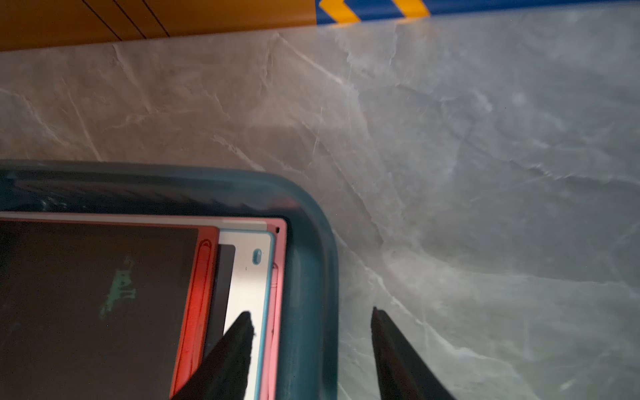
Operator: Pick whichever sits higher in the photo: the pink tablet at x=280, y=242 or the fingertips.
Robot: the pink tablet at x=280, y=242
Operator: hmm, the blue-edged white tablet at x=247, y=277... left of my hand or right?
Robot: left
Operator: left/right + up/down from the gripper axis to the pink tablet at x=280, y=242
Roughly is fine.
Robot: left 3 cm, down 2 cm
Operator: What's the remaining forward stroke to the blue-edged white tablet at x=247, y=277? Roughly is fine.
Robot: 6 cm
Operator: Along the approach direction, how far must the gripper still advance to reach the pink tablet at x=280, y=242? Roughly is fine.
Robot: 8 cm
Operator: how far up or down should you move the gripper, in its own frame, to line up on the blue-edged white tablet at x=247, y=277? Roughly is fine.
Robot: down 4 cm
